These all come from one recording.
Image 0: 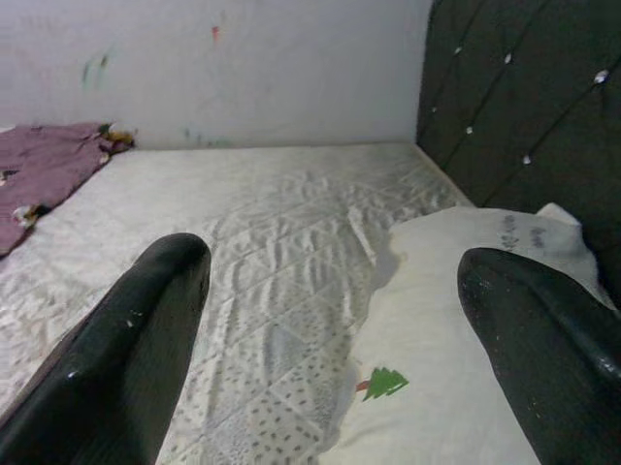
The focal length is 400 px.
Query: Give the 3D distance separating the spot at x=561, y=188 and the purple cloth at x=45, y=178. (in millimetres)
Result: About 1337 mm
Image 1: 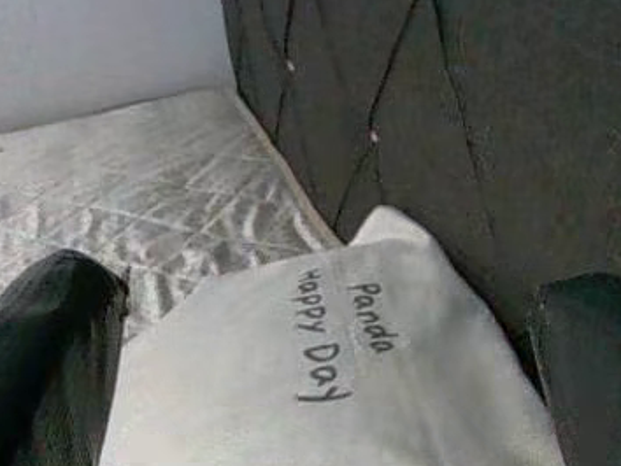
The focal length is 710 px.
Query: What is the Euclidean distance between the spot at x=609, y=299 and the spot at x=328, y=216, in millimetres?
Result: About 788 mm
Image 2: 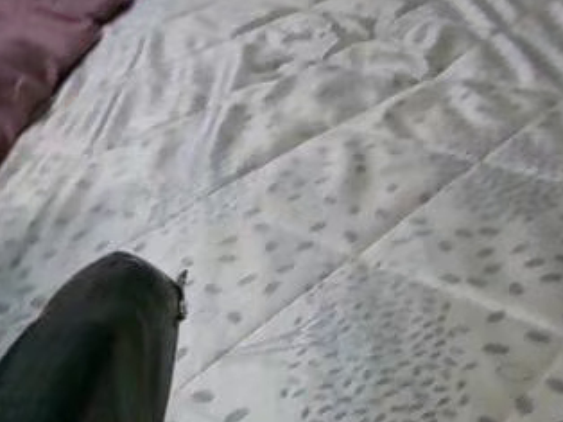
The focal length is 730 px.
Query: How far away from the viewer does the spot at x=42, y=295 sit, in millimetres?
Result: About 329 mm
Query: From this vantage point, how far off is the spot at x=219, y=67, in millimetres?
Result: About 563 mm
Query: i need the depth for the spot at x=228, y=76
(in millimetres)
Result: About 545 mm
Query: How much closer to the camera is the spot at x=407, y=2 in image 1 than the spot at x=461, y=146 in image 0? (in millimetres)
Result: 553 mm
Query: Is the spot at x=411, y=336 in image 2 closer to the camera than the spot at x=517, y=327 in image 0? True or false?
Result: False
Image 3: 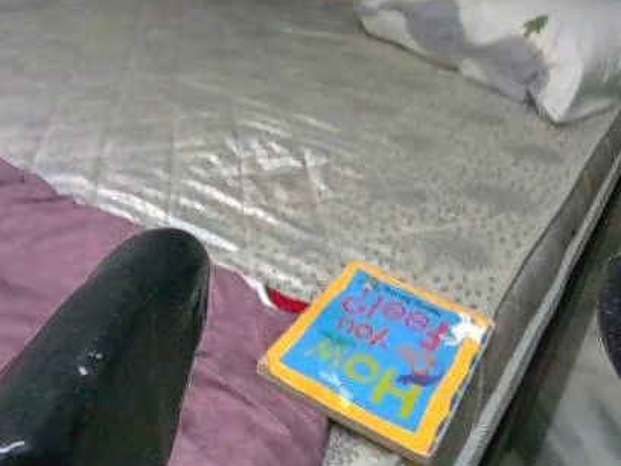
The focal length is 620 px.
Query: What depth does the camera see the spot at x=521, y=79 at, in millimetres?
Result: About 1112 mm
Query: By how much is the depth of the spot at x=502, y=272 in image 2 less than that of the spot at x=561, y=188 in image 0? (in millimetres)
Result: 393 mm
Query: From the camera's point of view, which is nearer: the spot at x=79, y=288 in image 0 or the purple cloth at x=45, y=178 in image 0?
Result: The spot at x=79, y=288 in image 0
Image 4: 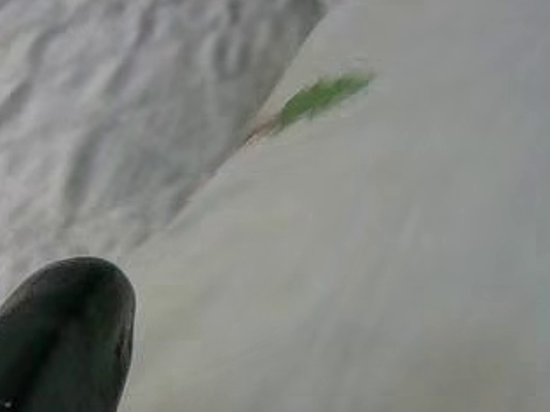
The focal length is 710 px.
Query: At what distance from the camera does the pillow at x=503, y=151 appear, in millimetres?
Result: About 185 mm
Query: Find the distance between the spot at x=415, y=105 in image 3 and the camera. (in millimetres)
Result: About 1086 mm
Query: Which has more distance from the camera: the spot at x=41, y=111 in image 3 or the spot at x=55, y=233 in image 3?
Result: The spot at x=41, y=111 in image 3
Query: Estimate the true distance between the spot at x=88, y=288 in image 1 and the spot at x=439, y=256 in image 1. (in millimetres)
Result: About 486 mm
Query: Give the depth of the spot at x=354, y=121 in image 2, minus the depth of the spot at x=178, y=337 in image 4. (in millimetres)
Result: 268 mm
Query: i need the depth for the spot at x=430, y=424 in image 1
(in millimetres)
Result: About 402 mm
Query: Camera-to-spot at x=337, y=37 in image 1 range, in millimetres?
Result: About 695 mm
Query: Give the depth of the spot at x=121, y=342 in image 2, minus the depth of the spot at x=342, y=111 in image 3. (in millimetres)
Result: -987 mm
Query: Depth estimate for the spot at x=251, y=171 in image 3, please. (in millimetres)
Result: About 893 mm
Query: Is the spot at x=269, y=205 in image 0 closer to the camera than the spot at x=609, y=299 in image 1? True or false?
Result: False
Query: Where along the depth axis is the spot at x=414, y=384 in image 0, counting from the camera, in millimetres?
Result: About 382 mm
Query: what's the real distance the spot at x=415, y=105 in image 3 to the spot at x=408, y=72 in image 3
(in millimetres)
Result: About 170 mm
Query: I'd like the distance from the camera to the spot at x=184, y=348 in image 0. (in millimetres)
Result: About 88 mm
